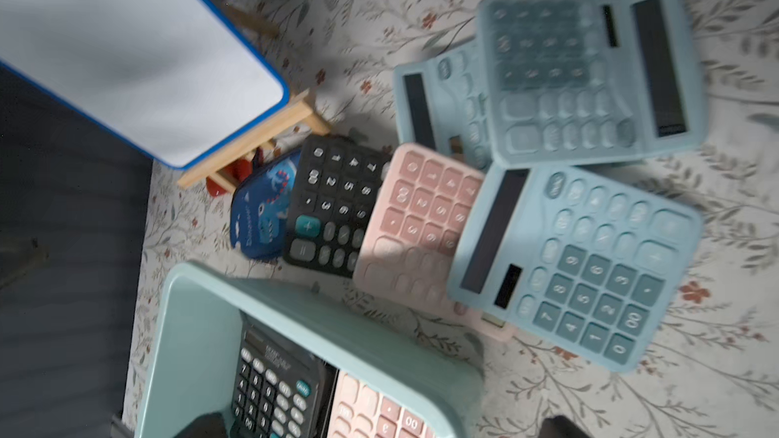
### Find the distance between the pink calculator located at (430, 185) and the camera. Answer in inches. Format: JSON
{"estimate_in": 10.4}

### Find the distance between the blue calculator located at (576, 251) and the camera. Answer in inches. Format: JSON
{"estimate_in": 9.7}

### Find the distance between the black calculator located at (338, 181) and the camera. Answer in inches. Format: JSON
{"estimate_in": 12.4}

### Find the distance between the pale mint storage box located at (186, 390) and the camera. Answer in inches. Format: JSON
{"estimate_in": 13.2}

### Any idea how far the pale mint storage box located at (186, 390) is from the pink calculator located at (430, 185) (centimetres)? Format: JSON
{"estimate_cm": 30.6}

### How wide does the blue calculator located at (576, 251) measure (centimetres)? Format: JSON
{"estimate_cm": 15.0}

